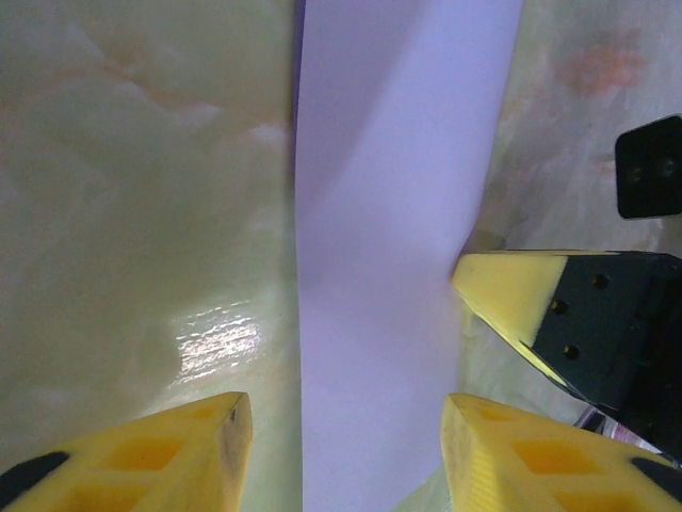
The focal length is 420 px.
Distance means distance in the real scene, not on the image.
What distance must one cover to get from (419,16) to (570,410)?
0.378 meters

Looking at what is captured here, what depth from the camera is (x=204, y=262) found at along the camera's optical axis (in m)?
0.099

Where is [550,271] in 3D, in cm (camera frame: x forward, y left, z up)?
(15.2, -7.7, -0.6)

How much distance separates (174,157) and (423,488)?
194 mm

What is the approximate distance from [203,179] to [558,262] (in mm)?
126

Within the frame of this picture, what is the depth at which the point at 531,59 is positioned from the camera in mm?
187

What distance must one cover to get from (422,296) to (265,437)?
0.079m

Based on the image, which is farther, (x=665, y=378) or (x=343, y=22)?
(x=665, y=378)

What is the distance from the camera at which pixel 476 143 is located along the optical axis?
170 millimetres

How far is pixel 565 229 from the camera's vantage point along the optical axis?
0.266m

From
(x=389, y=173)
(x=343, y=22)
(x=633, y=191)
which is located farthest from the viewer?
(x=633, y=191)

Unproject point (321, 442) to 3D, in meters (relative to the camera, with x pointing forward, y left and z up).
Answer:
(0.143, 0.007, -0.064)

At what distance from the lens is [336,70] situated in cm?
11.3

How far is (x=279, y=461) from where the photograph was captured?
0.131m

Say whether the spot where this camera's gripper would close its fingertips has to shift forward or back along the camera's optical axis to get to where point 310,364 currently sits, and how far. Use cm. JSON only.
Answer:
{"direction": "forward", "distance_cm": 3.6}

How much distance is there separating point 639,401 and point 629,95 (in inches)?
9.70

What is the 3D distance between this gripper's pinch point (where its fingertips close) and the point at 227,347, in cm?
3.4

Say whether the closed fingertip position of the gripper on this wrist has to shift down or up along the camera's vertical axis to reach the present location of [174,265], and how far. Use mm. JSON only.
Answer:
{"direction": "up", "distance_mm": 28}

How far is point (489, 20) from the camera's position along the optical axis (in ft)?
0.520

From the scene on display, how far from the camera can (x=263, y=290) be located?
0.113 meters

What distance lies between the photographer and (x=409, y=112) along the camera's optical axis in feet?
0.453

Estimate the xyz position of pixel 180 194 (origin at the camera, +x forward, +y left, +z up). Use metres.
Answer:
(0.092, 0.035, 0.013)

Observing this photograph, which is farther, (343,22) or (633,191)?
(633,191)

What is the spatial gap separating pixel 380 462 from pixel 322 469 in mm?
36

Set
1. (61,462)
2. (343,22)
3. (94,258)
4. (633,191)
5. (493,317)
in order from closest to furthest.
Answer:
(61,462) → (94,258) → (343,22) → (493,317) → (633,191)

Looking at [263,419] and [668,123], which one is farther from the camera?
[668,123]

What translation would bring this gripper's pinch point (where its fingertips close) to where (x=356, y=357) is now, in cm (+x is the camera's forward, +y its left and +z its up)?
(5.1, -0.4, -0.6)
